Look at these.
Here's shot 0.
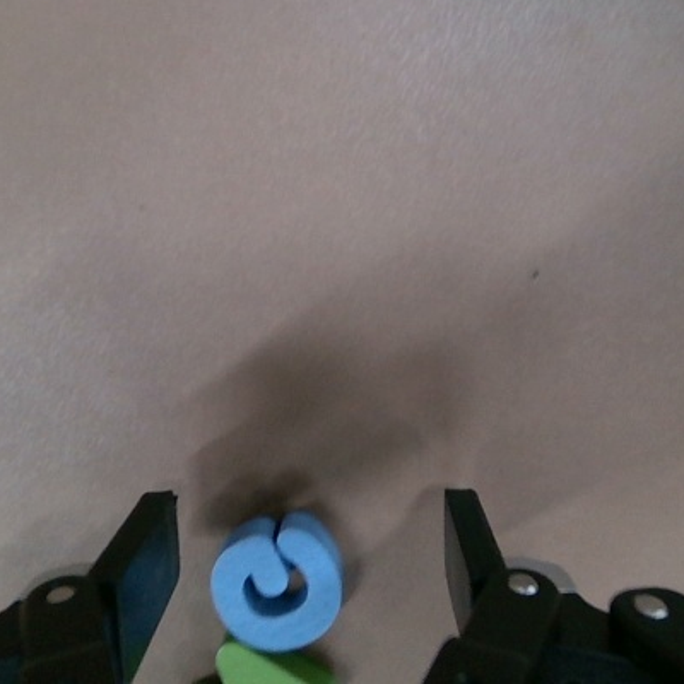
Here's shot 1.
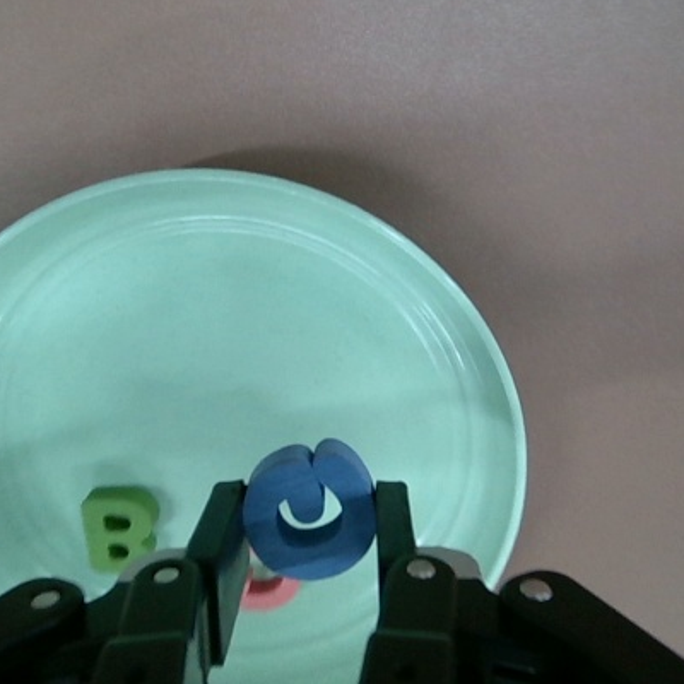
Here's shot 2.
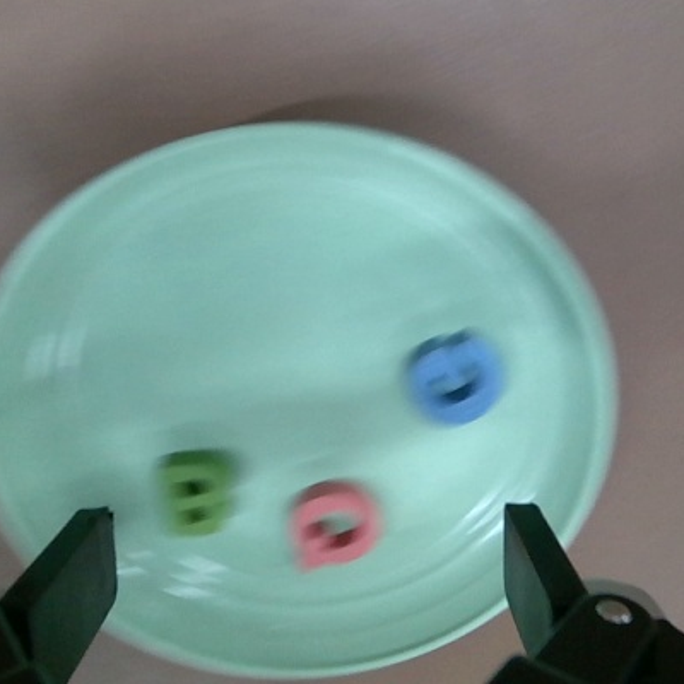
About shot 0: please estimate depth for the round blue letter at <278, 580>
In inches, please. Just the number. 6.2
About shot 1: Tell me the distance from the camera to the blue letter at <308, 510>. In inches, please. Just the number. 5.9
